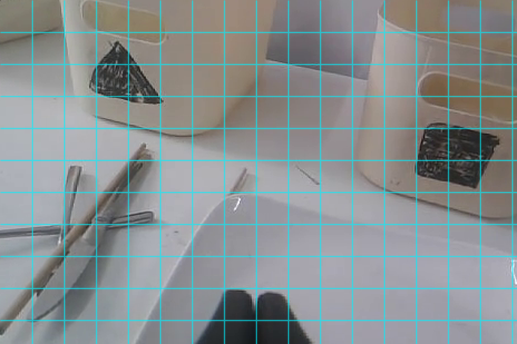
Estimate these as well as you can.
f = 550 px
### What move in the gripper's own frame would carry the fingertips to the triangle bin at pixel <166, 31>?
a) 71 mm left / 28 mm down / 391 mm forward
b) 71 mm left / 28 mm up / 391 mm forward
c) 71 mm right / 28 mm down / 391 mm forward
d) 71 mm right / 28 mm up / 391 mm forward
b

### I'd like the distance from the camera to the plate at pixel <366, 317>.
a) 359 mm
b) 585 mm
a

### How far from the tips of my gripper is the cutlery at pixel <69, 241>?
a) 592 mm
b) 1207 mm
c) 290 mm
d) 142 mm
c

